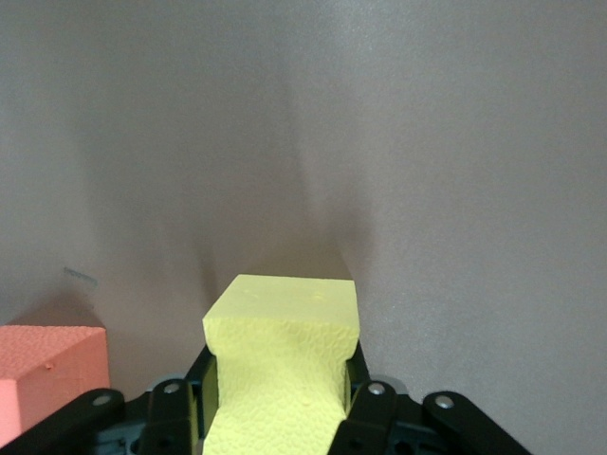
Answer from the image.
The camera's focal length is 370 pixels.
Q: Tell me the distance from the viewpoint to the orange cube at (42,374).
[A] 74 millimeters
[B] 160 millimeters
A: [B] 160 millimeters
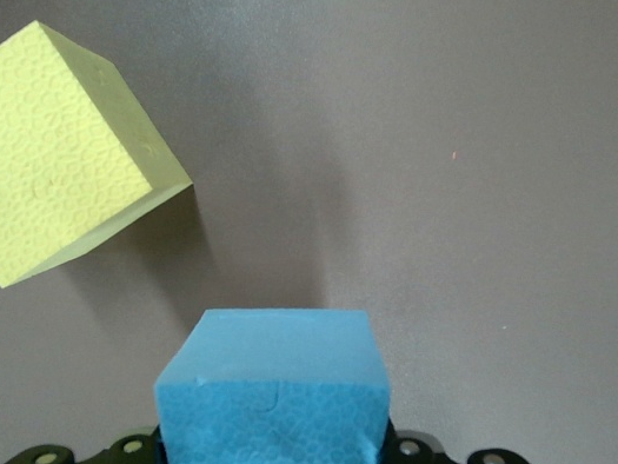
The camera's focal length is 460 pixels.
Q: Tell me the distance from the viewpoint to the spot at pixel (20,147).
[A] 142 millimeters
[B] 81 millimeters
A: [A] 142 millimeters
